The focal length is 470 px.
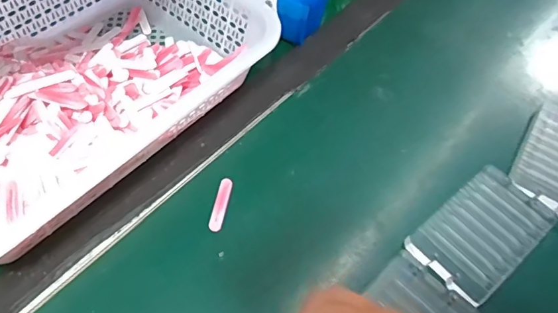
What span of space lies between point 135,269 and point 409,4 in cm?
45.4

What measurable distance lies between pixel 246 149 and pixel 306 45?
0.167 metres

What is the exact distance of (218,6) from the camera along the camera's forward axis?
18.90 inches

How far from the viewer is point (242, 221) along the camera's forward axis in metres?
0.407

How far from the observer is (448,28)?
1.943 ft

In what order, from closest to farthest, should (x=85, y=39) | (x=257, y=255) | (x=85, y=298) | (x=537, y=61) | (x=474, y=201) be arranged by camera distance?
1. (x=85, y=298)
2. (x=257, y=255)
3. (x=474, y=201)
4. (x=85, y=39)
5. (x=537, y=61)

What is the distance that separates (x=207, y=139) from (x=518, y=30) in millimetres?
407

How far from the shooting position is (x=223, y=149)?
0.444 metres

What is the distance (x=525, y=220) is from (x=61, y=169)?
0.393m

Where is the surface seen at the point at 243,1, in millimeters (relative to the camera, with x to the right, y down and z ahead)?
(-36, -157, 459)

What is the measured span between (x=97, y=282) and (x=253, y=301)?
122mm

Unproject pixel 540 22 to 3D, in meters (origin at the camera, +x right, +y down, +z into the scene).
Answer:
(0.316, -0.167, 0.621)

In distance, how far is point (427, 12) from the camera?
59.4 centimetres

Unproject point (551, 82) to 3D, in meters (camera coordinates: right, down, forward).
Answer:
(0.287, -0.082, 0.551)

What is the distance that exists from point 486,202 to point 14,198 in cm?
39.7

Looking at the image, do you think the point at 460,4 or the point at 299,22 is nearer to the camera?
the point at 299,22

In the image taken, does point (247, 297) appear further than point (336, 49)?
No

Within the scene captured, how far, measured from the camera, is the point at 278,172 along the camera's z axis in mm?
437

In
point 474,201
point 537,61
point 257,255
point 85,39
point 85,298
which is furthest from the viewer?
point 537,61

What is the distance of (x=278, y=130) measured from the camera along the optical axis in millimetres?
463

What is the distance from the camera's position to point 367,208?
16.73 inches

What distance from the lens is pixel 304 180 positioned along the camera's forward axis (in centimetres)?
43.5

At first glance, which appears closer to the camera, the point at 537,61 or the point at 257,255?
the point at 257,255
